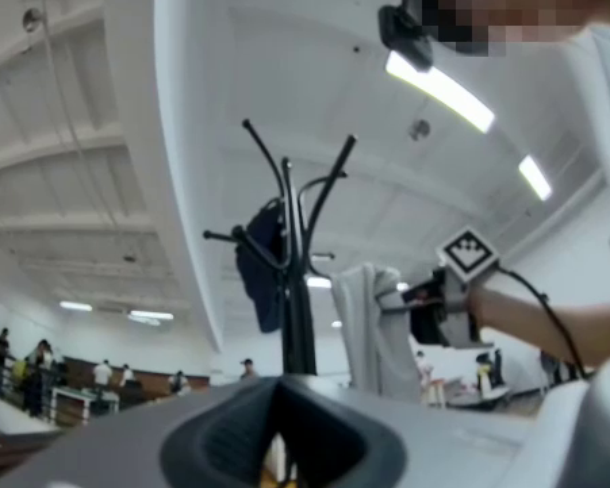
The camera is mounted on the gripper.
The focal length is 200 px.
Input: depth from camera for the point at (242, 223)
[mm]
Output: 3407
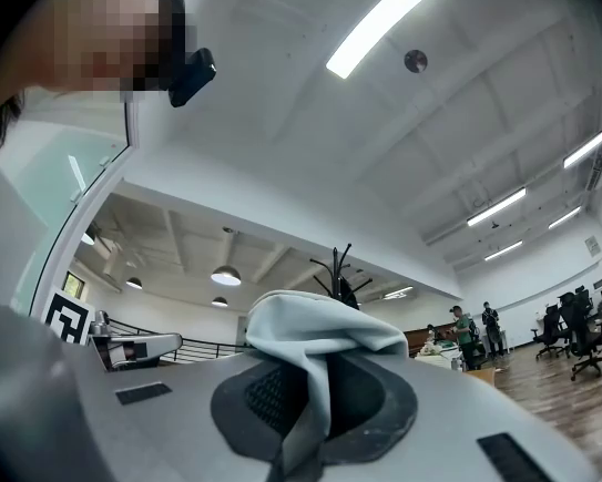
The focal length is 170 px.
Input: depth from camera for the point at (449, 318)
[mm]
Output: 3870
